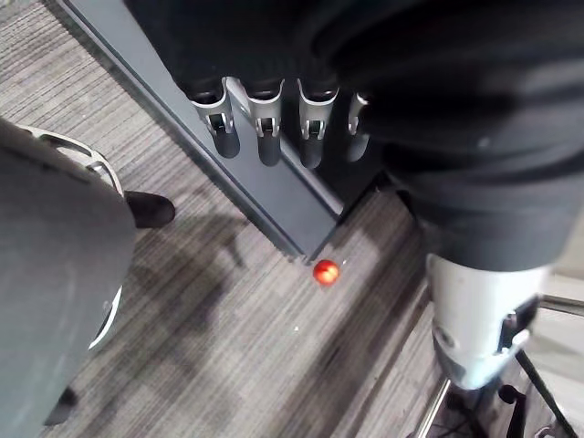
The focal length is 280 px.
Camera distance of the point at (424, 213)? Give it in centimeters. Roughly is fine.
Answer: 7
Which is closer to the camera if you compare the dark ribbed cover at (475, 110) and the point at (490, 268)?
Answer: dark ribbed cover at (475, 110)
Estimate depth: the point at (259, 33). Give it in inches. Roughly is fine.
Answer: 3
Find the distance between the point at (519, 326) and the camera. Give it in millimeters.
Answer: 86
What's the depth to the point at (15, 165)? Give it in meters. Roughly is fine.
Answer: 0.12
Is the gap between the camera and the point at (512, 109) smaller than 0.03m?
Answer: No.
